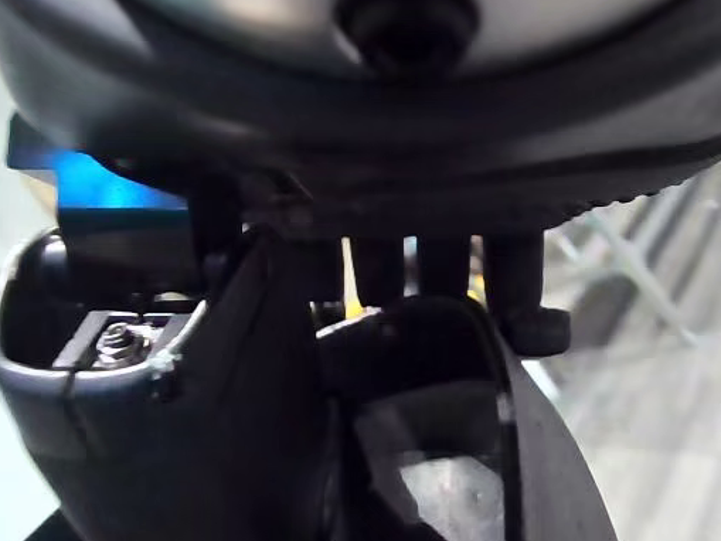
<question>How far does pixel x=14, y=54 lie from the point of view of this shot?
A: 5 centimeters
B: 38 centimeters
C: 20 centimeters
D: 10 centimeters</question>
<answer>A</answer>
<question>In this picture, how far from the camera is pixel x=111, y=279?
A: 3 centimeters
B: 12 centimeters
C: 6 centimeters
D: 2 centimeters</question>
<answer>C</answer>
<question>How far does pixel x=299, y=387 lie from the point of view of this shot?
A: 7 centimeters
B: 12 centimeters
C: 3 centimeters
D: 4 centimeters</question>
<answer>A</answer>
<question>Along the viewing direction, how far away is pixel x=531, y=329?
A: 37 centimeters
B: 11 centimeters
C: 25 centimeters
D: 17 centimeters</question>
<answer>B</answer>
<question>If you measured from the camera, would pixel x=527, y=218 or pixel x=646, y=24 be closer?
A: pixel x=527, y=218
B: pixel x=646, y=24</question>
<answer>B</answer>
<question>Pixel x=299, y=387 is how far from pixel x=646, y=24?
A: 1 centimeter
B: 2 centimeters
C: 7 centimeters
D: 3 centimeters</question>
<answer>C</answer>
